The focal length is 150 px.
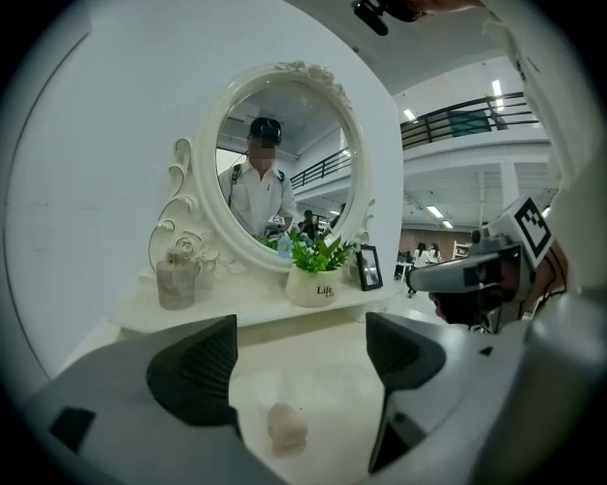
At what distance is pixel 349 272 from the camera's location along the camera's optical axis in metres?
0.504

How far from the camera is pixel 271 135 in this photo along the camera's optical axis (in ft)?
1.229

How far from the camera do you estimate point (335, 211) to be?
1.646 ft

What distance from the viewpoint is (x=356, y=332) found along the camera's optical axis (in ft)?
1.178

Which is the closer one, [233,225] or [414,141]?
[233,225]

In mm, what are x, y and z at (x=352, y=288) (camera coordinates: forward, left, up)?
(454, -160, -152)

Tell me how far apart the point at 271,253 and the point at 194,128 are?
1.124 ft

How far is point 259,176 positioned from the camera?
37.5 cm

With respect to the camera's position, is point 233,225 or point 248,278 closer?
point 233,225

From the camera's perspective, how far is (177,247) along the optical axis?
9.41 inches

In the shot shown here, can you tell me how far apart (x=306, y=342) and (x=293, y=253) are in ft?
0.705

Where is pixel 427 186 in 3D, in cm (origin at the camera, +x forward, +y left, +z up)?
(314.0, -338.0, 153.0)

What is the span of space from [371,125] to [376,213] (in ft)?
1.414

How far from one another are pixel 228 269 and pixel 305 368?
26.5 cm

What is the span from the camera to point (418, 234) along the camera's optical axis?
17.228 ft

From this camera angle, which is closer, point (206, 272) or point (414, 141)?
point (206, 272)

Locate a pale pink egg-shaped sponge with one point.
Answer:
(285,425)

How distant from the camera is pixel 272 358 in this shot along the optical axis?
24.1cm
